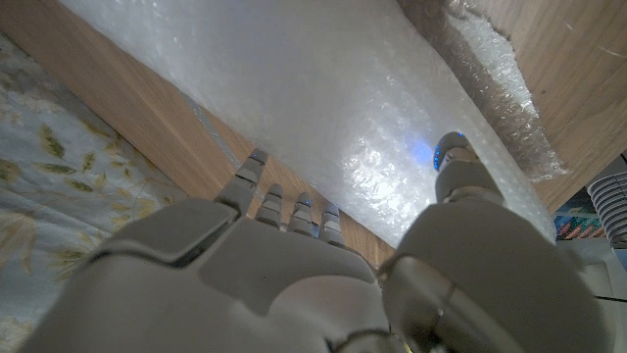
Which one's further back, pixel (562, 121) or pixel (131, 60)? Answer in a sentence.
As for pixel (562, 121) and pixel (131, 60), the farther away is pixel (131, 60).
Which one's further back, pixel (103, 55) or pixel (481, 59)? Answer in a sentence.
As for pixel (103, 55) and pixel (481, 59), the farther away is pixel (103, 55).
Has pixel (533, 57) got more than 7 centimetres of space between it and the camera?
yep
